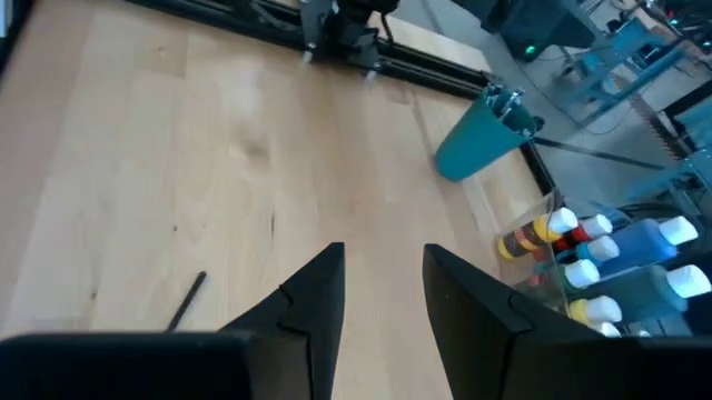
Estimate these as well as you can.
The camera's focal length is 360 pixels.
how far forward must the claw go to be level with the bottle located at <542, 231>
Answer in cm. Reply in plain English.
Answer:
Ignoring sideways offset, the bottle located at <542, 231> is ahead of the fingertips along the tool axis by 30.0 cm.
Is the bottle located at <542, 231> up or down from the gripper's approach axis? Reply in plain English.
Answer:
In the gripper frame, the vertical direction toward the bottle located at <542, 231> is down.
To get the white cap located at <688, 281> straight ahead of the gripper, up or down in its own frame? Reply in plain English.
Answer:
To aim directly at the white cap located at <688, 281>, the end effector must shift, in its own frame, down.
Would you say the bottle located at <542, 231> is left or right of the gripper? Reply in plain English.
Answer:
With the gripper as reference, the bottle located at <542, 231> sits to the right.
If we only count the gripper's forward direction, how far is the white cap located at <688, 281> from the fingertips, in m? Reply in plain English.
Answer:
The forward offset of the white cap located at <688, 281> from the gripper's fingertips along the gripper's axis is 0.203 m.
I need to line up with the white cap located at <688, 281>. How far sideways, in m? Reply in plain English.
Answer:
The side offset from the fingertips to the white cap located at <688, 281> works out to 0.315 m right.
